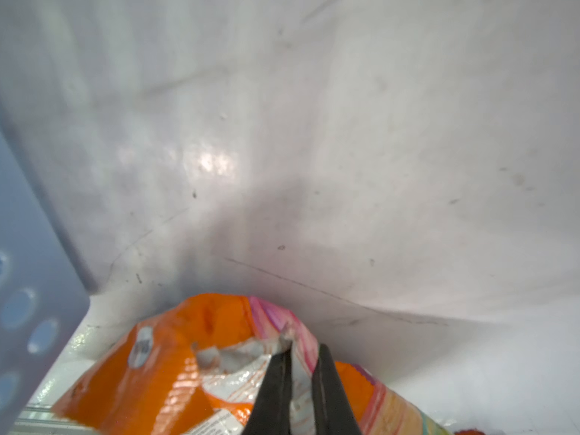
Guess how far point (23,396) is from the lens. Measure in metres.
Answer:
Estimated at 0.078 m.
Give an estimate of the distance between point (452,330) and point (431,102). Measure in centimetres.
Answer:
The distance is about 10.0 cm.
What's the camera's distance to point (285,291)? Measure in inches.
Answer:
4.0 in, roughly.
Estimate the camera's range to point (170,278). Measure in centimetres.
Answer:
I'd estimate 9.9 cm.
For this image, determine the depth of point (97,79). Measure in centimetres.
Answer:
Looks like 5.8 cm.
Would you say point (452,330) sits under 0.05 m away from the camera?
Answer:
no
